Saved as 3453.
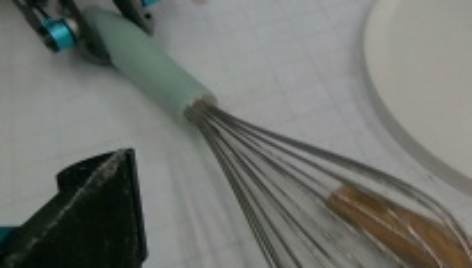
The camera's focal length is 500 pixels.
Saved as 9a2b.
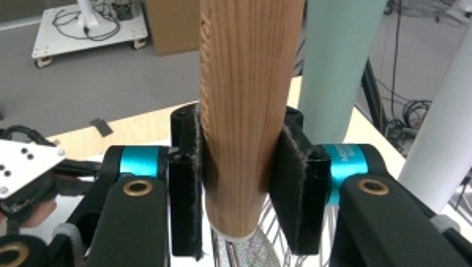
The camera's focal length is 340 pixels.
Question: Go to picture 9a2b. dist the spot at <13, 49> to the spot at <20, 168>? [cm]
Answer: 219.1 cm

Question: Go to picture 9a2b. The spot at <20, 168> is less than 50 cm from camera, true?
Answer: yes

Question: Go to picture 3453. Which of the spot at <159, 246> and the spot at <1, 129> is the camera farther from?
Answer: the spot at <1, 129>

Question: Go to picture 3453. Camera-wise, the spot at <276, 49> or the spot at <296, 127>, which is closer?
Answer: the spot at <296, 127>

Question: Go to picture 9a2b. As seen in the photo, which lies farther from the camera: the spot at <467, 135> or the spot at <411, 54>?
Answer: the spot at <411, 54>

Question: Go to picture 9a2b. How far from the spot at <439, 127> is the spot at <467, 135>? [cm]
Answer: 0.8 cm

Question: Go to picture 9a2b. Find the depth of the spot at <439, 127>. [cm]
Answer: 12.2 cm

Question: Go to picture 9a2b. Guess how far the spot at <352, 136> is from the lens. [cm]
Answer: 59.2 cm

